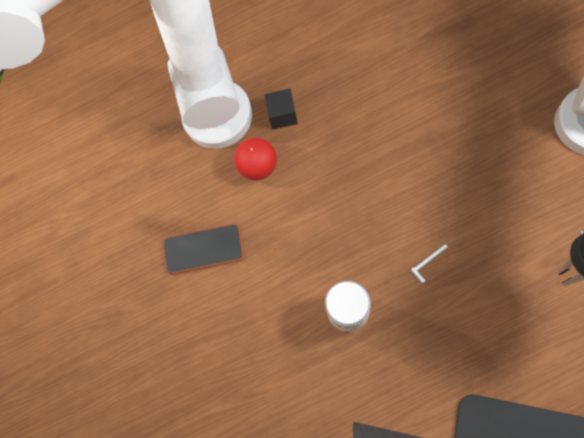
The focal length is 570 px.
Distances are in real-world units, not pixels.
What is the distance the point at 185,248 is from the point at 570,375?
712mm

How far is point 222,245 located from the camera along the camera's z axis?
1.11 metres

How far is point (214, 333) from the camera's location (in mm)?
1068

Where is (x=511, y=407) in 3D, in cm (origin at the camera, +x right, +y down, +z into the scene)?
(36.2, 31.2, 97.6)

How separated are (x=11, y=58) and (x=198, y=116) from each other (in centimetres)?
37.5

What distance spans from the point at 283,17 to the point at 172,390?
2.645ft

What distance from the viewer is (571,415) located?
3.165 feet

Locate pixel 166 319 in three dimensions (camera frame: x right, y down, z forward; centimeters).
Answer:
(-24.0, 19.3, 108.5)

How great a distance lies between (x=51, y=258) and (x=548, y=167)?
98.2cm

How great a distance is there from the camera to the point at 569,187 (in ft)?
3.56

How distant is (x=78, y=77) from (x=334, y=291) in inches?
30.25

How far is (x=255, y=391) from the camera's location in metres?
1.03

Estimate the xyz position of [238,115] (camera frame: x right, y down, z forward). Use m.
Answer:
(-0.108, -0.209, 1.156)

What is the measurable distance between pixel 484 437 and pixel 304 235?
1.510ft

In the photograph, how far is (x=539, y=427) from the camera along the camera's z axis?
964 millimetres

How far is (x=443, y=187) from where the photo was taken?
3.631 ft

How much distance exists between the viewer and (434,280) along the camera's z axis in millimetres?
1058

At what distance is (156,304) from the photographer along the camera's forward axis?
3.593ft
